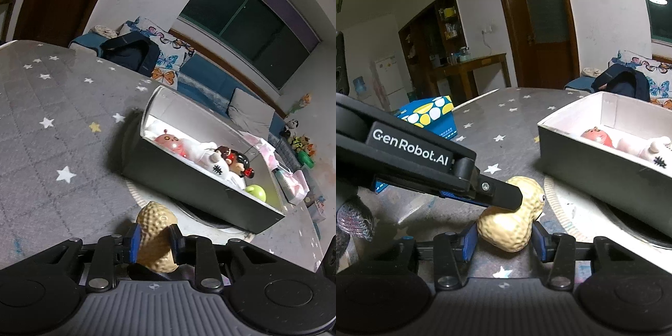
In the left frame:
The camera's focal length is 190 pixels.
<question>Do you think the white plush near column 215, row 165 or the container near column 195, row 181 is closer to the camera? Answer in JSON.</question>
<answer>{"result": "container"}</answer>
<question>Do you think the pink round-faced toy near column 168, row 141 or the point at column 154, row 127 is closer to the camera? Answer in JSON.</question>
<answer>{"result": "pink round-faced toy near column 168, row 141"}</answer>
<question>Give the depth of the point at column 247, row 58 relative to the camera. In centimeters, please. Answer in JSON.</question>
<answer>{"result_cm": 239.4}</answer>
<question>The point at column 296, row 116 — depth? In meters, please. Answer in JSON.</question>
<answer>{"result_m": 2.307}</answer>
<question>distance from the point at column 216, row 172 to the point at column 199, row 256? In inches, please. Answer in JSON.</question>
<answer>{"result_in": 9.6}</answer>
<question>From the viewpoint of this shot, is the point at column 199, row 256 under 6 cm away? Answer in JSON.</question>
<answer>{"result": false}</answer>
